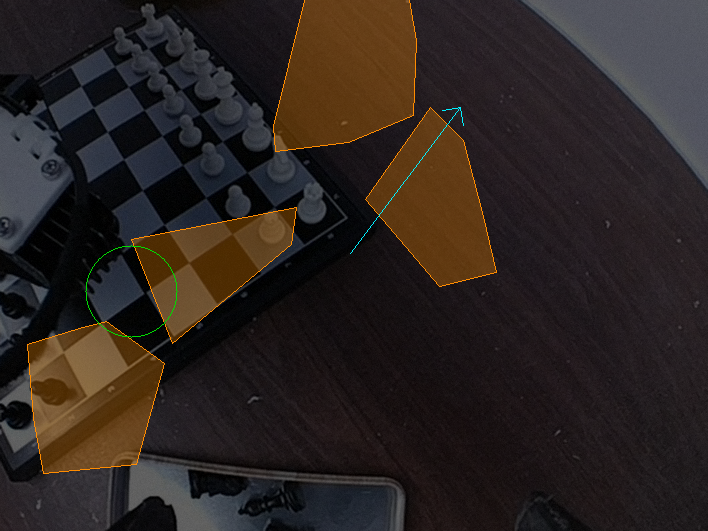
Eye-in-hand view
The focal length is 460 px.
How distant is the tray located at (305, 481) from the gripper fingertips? 16.2 centimeters
